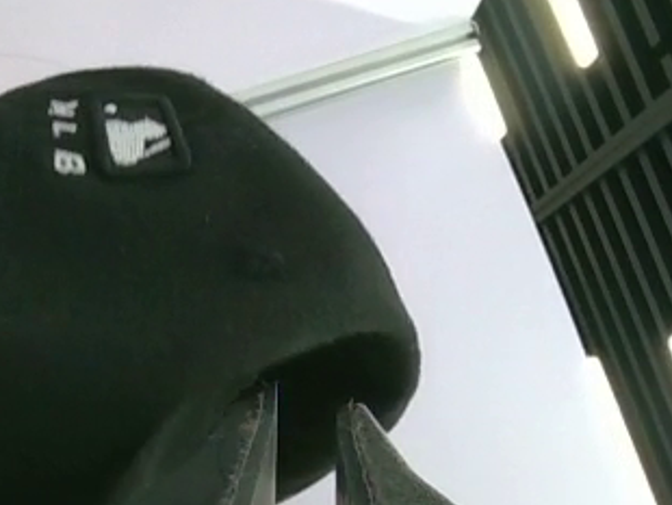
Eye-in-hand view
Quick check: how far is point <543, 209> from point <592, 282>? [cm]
36.3
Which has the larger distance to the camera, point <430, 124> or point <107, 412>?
point <430, 124>
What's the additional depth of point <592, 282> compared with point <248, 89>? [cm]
248.6
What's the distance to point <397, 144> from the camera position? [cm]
91.7
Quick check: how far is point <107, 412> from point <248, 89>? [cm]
77.7
